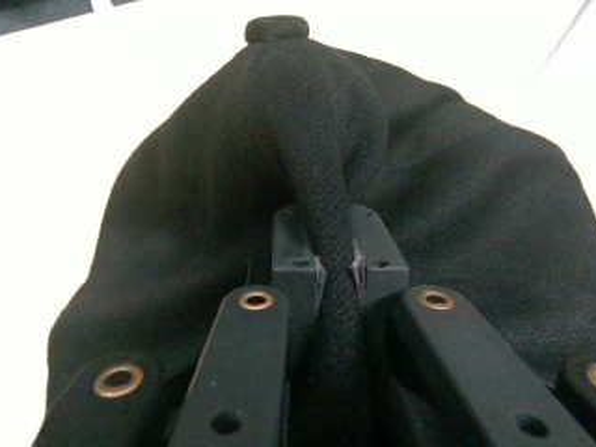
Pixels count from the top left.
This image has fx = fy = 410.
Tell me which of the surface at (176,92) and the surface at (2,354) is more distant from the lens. I think the surface at (176,92).
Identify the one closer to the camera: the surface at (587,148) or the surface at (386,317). The surface at (386,317), by the look of it.
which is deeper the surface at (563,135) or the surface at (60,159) The surface at (563,135), it's more distant.
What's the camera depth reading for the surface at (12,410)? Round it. 21cm.
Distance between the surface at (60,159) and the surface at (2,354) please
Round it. 14cm
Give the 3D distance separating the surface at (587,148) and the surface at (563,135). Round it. ~2cm
